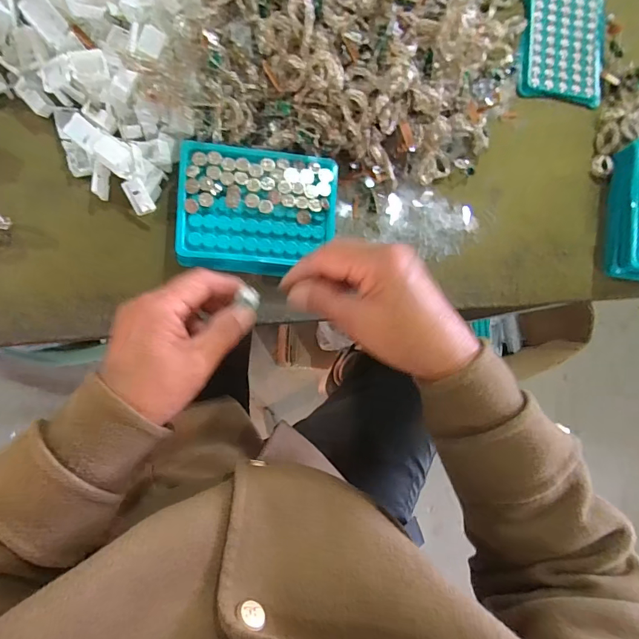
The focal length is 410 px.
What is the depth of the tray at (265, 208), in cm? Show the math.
Edge pixels: (175, 209), (336, 209)
Physical span ≈ 13.8 cm
Apparent span = 336 − 175 = 161 px
Depth = focal length × physical span / apparent span = 410 × 13.8 / 161 = 35.1 cm
